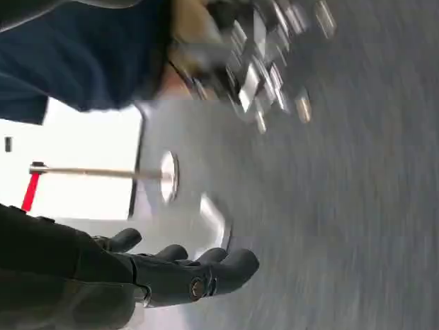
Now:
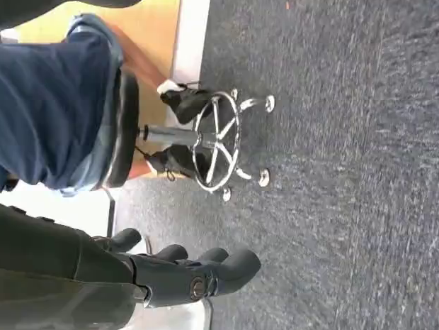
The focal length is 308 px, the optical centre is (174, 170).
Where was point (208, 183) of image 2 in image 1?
[245, 113]
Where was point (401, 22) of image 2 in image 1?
out of view
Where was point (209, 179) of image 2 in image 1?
[246, 109]
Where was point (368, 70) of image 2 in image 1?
out of view
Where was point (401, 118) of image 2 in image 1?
out of view
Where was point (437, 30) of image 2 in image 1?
out of view
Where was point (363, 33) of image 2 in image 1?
out of view
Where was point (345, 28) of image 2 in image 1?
out of view
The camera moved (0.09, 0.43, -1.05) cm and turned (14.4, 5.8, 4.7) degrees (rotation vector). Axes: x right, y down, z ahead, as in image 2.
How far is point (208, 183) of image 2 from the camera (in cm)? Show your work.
Same point in image 1: (245, 113)
Lens distortion: small
With the camera's turn undone = (245, 113) rotated by (-14.4, -5.8, -4.7) degrees = (210, 187)
Disparity in y = 187 - 183 = 4 px, too small to triangulate
Depth: about 118.8 cm
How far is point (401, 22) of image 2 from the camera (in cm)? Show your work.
Same point in image 1: out of view, so can't triangulate
Depth: about 56.7 cm
